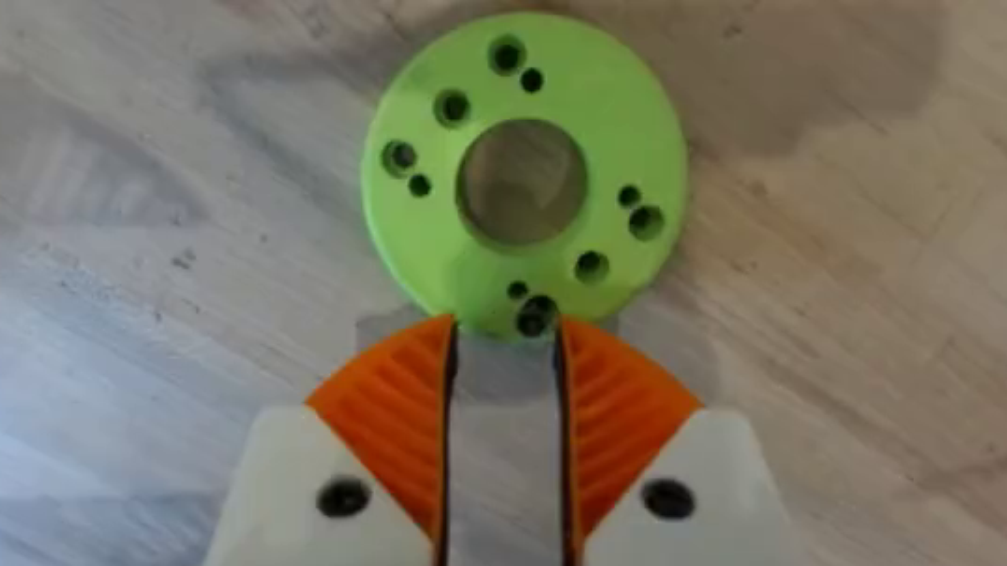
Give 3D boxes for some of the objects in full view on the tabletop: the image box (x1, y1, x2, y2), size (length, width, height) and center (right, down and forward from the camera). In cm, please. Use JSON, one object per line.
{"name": "green plastic ring", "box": [362, 13, 688, 340], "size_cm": [8.7, 8.5, 2.0], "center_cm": [0.5, -2.9, 20.0]}

